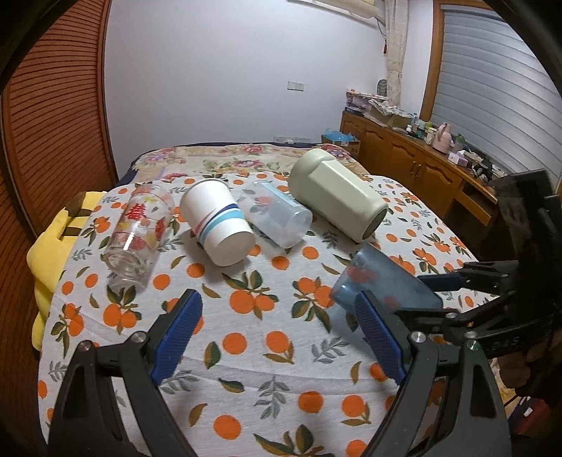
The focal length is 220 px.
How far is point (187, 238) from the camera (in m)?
0.259
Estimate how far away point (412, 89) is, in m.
1.489
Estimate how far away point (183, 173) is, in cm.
95.2
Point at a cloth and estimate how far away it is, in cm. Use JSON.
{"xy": [266, 367], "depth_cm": 15.4}
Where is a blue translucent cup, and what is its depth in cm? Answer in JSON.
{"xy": [371, 270], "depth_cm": 16.6}
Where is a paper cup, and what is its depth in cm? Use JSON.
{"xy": [209, 208], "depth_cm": 21.7}
